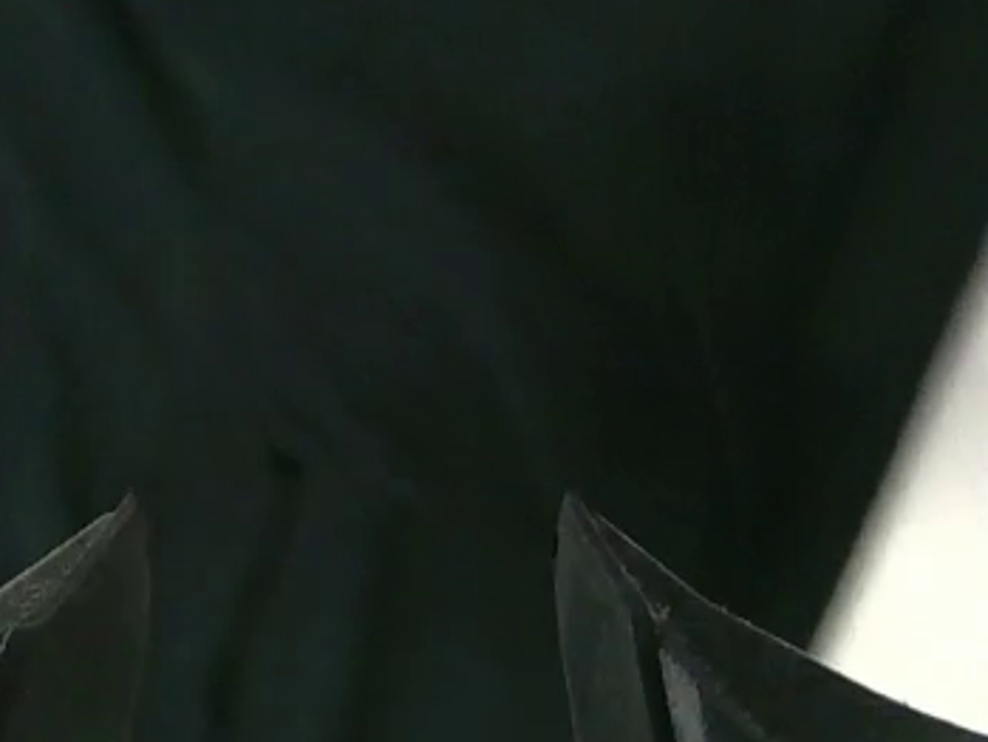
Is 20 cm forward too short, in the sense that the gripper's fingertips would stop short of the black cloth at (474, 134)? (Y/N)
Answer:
N.
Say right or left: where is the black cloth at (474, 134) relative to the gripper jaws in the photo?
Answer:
right
